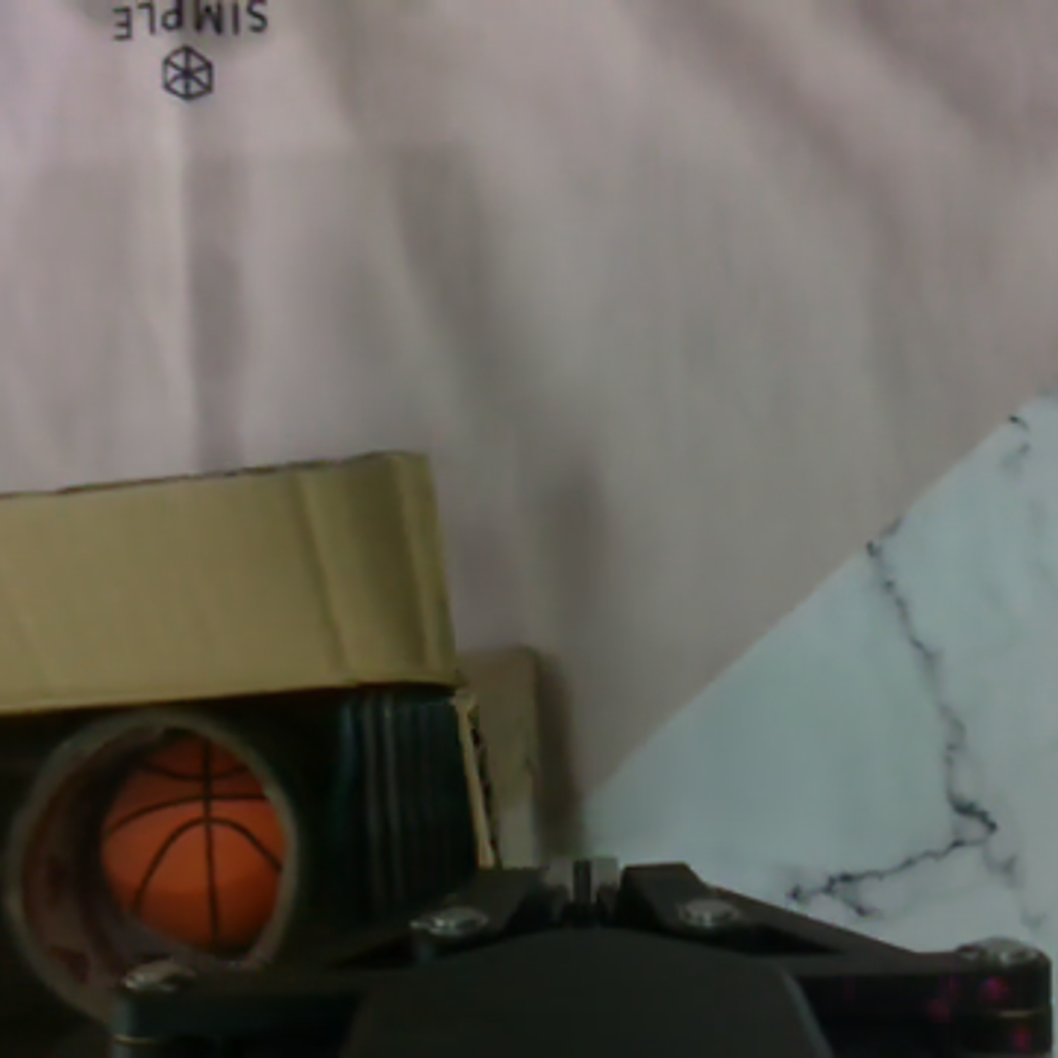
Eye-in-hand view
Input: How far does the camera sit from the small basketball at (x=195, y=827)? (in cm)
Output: 37.2 cm
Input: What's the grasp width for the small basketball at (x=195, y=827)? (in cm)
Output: 5.5 cm
